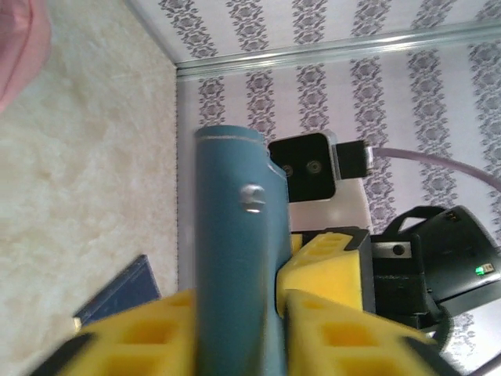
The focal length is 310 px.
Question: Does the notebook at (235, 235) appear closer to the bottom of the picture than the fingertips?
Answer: no

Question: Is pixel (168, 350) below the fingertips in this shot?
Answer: yes

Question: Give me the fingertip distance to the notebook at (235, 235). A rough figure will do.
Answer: 3 cm

